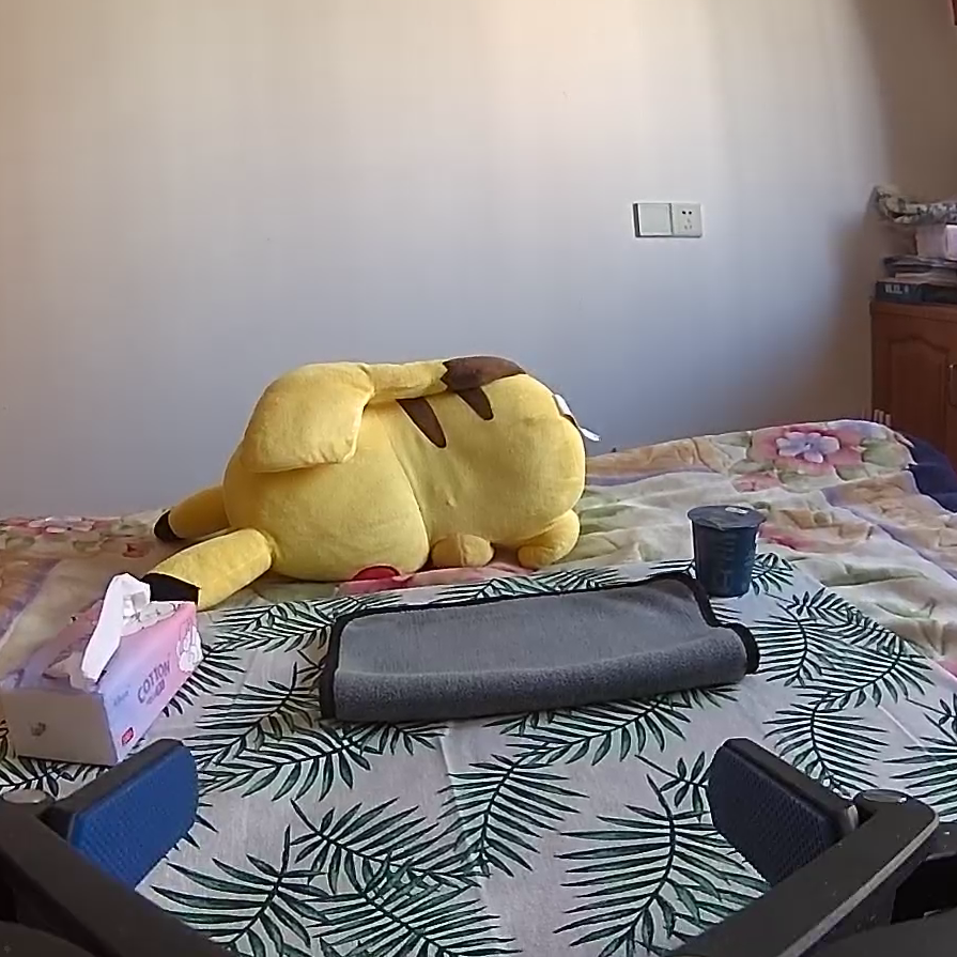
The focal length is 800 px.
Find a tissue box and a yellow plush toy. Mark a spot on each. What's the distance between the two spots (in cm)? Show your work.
Tissue box: pixel (67, 721), depth ≈ 45.0 cm
Yellow plush toy: pixel (353, 471), depth ≈ 77.5 cm
Offset across the image ≈ 23.6 cm
Depth offset = 77.5 − 45.0 = 32.5 cm
Distance = √(offset across the image² + depth offset²) = √(23.6² + 32.5²) = 40.2 cm
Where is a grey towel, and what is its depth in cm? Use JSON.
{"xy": [525, 653], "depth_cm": 55.0}
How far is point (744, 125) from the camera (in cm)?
164.8
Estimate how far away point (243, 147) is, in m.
1.552
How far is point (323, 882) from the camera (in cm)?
35.7
